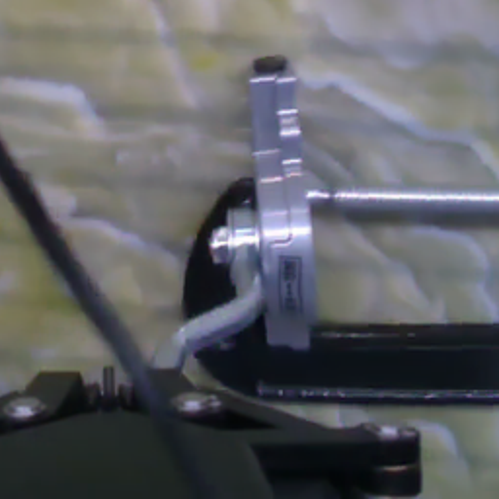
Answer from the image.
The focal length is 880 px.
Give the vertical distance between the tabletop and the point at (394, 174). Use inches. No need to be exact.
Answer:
Its height is 0 in.
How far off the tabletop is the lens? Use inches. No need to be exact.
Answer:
The camera is at 17 in.
